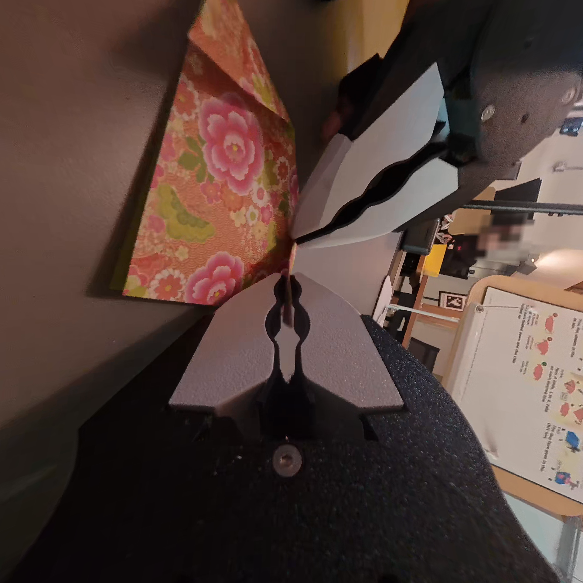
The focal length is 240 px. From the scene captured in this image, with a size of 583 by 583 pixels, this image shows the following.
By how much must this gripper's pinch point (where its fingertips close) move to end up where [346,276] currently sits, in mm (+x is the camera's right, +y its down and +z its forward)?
(62, -8, 122)

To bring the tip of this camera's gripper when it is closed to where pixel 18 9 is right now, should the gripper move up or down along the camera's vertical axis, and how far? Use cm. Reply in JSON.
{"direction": "up", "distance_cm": 4.6}

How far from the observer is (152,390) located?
0.221 ft

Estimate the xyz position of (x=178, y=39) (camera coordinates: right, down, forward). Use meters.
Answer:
(-0.033, -0.073, 0.071)

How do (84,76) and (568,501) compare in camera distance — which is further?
(568,501)

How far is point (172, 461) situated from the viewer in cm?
4.9

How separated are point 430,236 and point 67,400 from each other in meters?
0.60

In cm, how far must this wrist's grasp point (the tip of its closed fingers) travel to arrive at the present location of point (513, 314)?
47.7

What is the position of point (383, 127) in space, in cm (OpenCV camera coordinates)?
(4.0, -7.1, 10.5)

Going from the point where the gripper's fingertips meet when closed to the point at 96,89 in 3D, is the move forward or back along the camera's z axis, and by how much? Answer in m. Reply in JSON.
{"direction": "back", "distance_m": 0.085}

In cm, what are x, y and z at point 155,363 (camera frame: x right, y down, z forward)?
(-4.2, 2.2, 7.5)

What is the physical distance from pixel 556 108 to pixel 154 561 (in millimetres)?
208

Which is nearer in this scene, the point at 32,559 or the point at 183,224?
the point at 32,559

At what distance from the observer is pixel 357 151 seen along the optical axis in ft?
0.36

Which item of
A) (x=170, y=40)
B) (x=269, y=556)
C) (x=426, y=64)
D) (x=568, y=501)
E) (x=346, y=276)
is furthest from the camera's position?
(x=568, y=501)

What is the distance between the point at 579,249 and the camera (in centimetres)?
368.9

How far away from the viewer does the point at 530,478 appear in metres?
0.38

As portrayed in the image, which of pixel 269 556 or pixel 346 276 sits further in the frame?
pixel 346 276

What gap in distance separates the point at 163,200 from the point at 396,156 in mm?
103

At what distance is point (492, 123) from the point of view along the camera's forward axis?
0.368 ft

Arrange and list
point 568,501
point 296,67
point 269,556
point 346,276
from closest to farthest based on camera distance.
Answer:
point 269,556
point 296,67
point 346,276
point 568,501

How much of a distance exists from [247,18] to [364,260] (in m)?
0.26

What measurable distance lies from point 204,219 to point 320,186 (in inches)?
2.35

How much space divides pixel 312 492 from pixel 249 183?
10.6cm

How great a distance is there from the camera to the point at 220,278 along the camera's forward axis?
0.10 meters

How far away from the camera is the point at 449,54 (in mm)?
94

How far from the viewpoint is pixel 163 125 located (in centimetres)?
7.4
